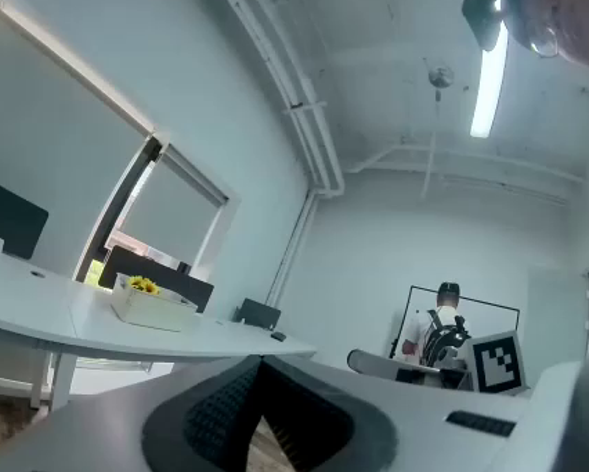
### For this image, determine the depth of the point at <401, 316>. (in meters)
That's 2.16 m.

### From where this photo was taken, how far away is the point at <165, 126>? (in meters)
Roughly 1.03 m from the viewpoint.

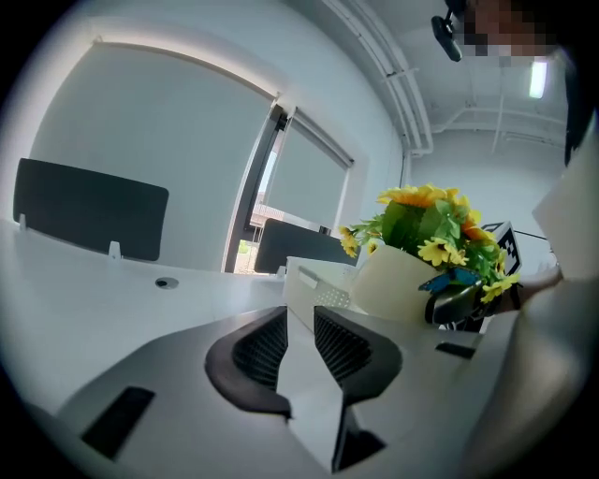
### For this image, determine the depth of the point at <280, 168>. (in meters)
That's 0.77 m.

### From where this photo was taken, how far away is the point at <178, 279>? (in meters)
Roughly 0.33 m from the viewpoint.

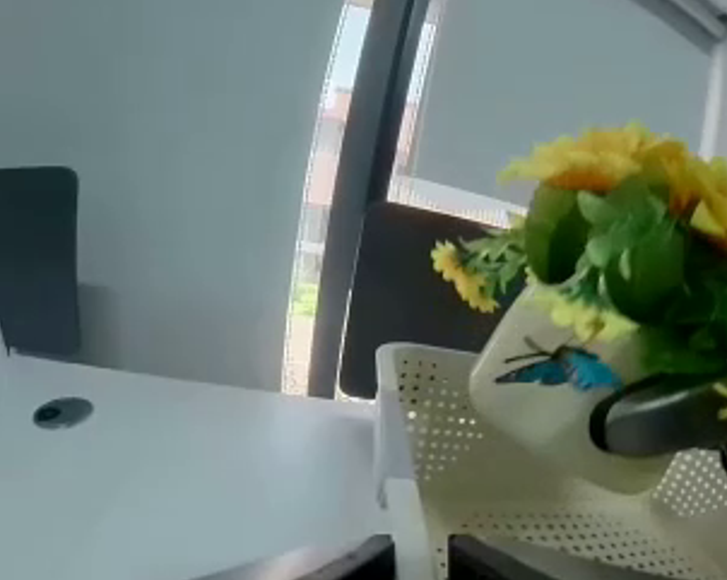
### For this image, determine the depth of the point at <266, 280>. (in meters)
That's 0.59 m.

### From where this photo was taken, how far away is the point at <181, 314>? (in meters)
Roughly 0.59 m from the viewpoint.

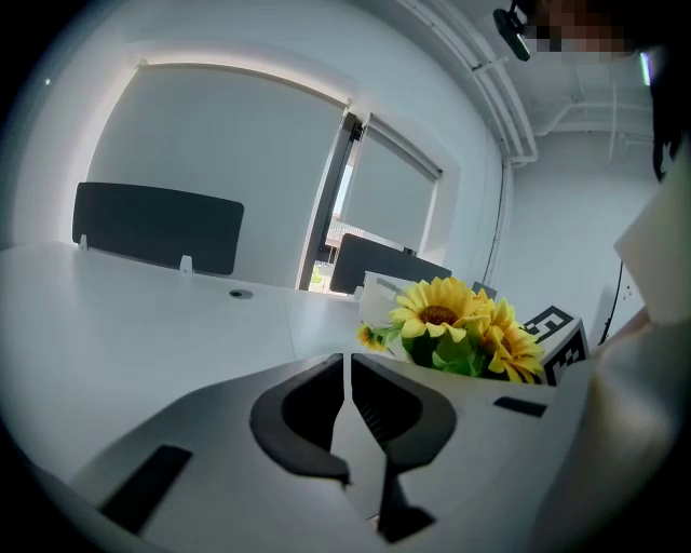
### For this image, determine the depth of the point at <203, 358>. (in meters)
That's 0.17 m.

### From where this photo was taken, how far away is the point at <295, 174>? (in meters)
Roughly 0.62 m from the viewpoint.

